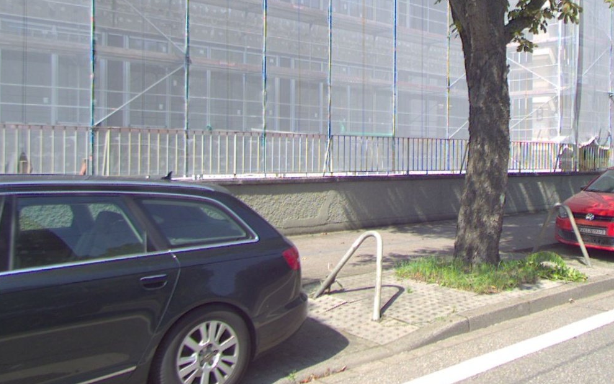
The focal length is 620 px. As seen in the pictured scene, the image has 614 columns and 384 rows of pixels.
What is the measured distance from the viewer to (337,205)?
11088 mm

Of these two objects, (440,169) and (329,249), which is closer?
(329,249)

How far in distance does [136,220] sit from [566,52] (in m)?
23.2

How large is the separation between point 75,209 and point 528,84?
25.6 m

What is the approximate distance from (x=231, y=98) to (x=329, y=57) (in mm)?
5590

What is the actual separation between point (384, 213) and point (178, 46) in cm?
837

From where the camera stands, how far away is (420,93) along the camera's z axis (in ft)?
75.7

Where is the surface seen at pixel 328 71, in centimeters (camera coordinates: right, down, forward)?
(74, -387, 2039)

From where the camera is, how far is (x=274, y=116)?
753 inches

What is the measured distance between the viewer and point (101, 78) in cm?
1585

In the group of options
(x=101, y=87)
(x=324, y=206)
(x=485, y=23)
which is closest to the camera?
(x=485, y=23)

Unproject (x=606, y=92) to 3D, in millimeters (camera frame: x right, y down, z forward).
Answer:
(13114, -4166, 25908)

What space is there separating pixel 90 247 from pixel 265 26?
48.3 feet

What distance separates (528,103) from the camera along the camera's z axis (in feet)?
86.9

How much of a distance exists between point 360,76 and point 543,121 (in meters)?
9.54

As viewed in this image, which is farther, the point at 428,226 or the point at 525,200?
the point at 525,200

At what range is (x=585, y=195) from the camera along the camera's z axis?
387 inches

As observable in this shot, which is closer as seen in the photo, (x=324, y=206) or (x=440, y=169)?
(x=324, y=206)

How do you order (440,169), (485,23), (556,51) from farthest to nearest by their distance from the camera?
(556,51) > (440,169) > (485,23)

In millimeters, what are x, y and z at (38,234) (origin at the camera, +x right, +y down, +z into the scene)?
(-1671, 253, 4020)

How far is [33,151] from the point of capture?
1663 centimetres

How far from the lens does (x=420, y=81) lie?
2302 centimetres

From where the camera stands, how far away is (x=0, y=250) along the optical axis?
421 centimetres
